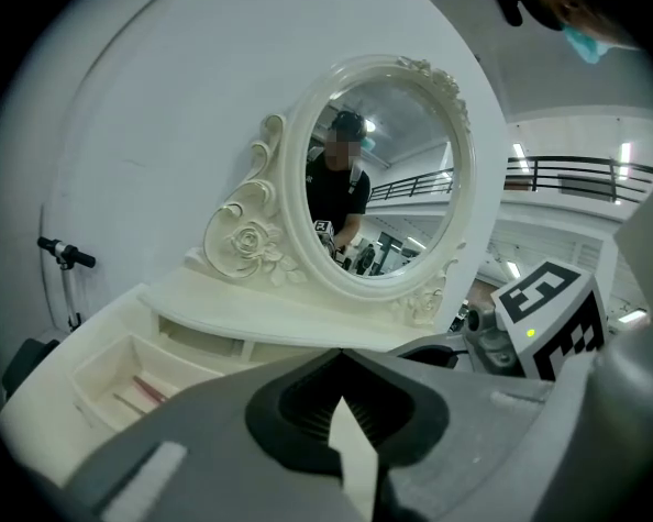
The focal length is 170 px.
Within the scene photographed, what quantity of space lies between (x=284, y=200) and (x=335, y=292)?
0.700ft

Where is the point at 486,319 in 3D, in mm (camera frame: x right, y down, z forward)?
(119, 43, 89)

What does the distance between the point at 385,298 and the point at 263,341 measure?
11.53 inches

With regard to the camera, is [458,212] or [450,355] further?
[458,212]

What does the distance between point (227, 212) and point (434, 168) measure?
17.138ft

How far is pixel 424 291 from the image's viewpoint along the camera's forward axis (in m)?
0.43

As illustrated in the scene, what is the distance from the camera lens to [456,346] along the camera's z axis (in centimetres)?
10.8

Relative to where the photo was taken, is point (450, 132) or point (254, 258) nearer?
point (254, 258)

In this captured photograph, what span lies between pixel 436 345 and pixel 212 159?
453mm

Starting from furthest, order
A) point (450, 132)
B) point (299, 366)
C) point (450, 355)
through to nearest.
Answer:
point (450, 132), point (450, 355), point (299, 366)

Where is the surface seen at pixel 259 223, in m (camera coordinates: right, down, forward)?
(-0.117, -0.066, 0.281)

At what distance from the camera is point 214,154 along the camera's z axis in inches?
10.53

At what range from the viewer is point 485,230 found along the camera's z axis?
1.733ft

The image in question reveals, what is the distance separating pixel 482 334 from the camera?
0.289ft

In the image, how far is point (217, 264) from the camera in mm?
279

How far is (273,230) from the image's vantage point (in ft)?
0.97

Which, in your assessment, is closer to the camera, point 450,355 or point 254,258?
point 450,355

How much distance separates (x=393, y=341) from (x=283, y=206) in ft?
1.18

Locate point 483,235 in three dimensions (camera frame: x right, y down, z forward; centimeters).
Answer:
(65.7, -11.4, 53.0)

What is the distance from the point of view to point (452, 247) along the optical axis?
416 millimetres

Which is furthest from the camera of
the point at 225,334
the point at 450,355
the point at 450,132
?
the point at 450,132

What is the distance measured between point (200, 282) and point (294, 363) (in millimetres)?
265

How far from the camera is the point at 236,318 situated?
22.0cm
